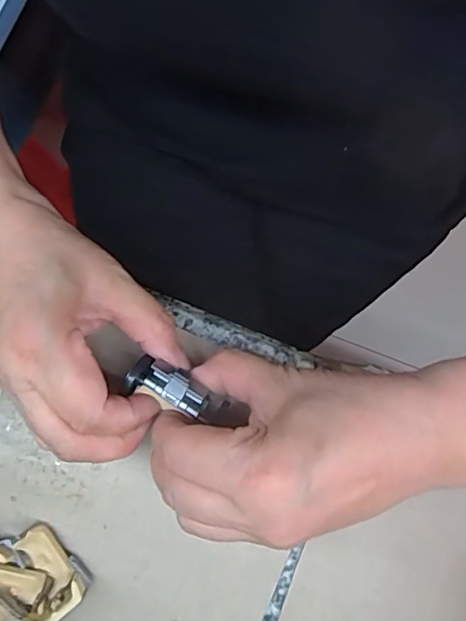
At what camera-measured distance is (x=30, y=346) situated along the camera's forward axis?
205mm

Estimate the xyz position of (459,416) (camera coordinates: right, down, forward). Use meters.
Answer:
(0.086, 0.040, 0.203)

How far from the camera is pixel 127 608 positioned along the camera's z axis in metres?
0.27

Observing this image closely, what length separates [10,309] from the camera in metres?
0.21

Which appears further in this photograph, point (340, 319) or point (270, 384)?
point (340, 319)

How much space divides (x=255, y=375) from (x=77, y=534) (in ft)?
0.42

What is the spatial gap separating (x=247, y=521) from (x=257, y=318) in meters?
0.24

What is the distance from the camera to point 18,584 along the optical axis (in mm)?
264

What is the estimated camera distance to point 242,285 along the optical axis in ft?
1.39

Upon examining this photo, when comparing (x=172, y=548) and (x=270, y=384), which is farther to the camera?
(x=172, y=548)

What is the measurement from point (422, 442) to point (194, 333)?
0.12m

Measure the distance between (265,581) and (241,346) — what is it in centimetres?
11.7

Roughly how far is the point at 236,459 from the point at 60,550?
12.9cm

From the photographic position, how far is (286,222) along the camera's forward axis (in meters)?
0.42

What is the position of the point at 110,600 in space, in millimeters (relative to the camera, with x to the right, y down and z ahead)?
(-61, 144, 269)

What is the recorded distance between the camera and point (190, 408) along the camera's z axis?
245 millimetres

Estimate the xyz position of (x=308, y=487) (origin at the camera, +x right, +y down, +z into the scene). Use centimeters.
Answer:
(2.7, 6.2, 18.9)

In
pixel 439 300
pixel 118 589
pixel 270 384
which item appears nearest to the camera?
pixel 270 384

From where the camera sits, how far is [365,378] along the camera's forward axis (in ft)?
0.72

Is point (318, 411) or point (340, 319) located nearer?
point (318, 411)

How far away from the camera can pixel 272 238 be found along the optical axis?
41.9 cm

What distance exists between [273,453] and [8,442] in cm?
15.7

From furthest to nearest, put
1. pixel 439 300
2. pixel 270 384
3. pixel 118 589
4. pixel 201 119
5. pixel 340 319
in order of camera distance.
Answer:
pixel 439 300, pixel 340 319, pixel 201 119, pixel 118 589, pixel 270 384
